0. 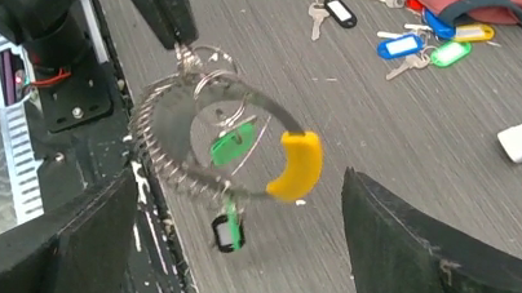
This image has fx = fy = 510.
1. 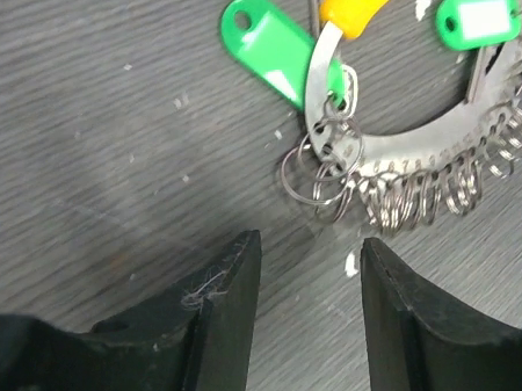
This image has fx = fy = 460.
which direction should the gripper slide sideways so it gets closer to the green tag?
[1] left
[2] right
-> 2
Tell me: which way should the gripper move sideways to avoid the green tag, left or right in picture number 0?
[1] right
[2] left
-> 2
